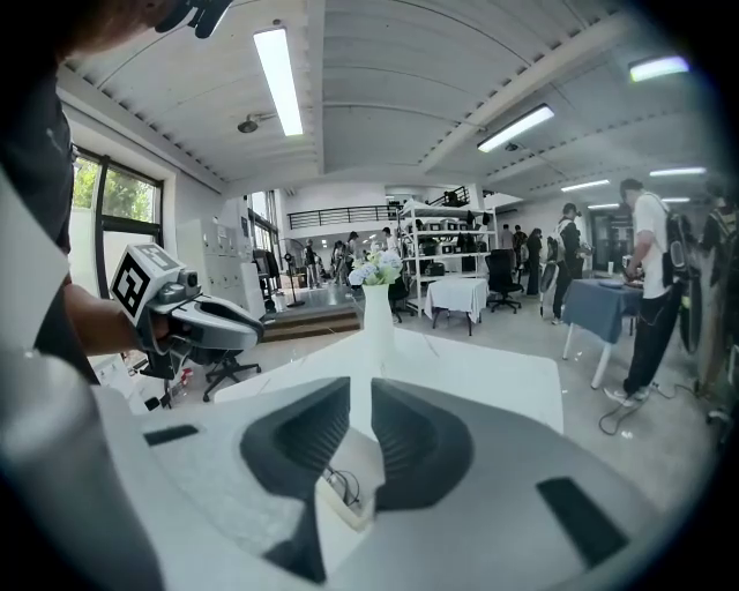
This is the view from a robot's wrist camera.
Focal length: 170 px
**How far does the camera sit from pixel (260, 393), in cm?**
Looks like 39.0 centimeters.

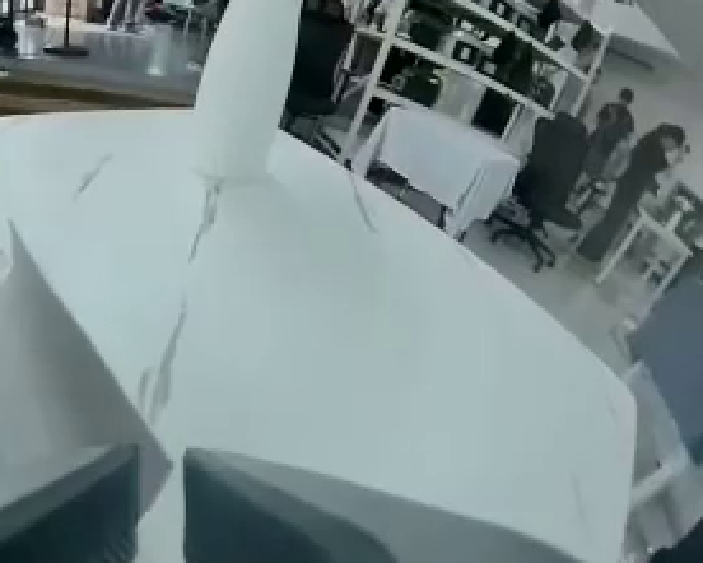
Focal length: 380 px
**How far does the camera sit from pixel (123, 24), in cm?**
Looks like 397.9 centimeters.

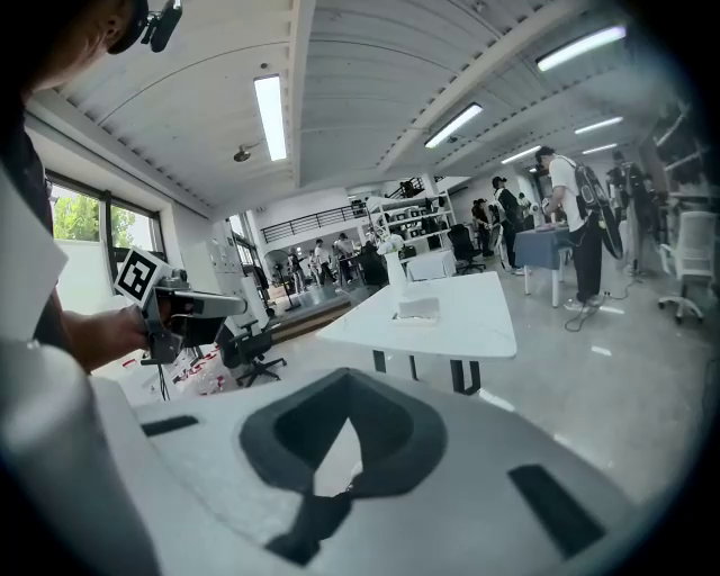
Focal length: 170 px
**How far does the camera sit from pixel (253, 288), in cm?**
Looks like 307.1 centimeters.

